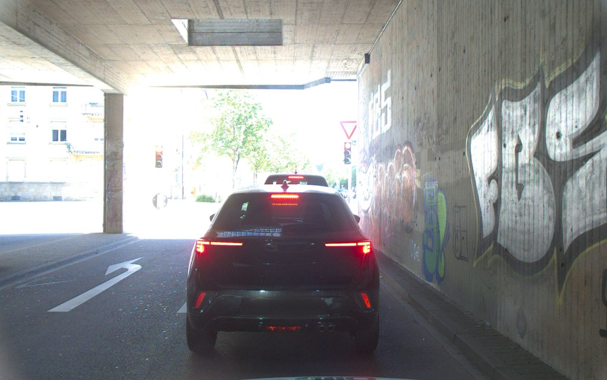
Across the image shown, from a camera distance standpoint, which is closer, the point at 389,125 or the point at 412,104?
the point at 412,104

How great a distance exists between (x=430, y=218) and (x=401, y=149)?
2278 millimetres

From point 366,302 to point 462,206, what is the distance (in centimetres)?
265

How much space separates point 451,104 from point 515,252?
8.47 ft

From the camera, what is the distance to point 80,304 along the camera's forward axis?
6616 mm

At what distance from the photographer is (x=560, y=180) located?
4.20 meters

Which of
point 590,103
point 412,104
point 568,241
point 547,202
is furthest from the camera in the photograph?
point 412,104

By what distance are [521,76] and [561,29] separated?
2.59 ft

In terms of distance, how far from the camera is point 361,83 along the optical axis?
15.4 meters

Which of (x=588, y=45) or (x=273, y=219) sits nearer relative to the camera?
(x=588, y=45)

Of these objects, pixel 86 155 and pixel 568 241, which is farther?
pixel 86 155

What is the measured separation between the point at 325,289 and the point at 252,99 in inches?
2179

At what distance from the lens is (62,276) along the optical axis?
8622mm

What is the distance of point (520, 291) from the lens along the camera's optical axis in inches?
191

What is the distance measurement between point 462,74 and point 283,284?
376 centimetres

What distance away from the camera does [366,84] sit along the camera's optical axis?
14.4 meters

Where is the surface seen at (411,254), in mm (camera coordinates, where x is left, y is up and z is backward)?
(-1847, -1156, -9193)

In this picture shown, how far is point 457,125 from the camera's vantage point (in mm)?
6712

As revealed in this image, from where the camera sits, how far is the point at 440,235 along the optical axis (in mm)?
7386

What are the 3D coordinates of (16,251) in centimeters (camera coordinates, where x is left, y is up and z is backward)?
(630, -133, -1100)

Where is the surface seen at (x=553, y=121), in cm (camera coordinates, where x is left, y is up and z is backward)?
(-207, 52, -431)

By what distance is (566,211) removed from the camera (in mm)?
4115

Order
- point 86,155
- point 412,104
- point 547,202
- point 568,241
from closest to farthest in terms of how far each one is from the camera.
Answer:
1. point 568,241
2. point 547,202
3. point 412,104
4. point 86,155
